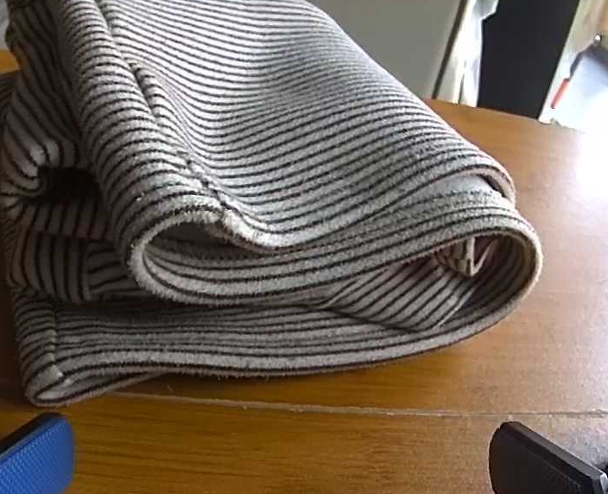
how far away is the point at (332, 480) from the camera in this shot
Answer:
roughly 16.3 centimeters
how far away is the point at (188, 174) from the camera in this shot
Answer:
roughly 14.8 centimeters
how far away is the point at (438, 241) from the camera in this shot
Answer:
roughly 18.3 centimeters
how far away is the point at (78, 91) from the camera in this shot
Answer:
roughly 16.0 centimeters
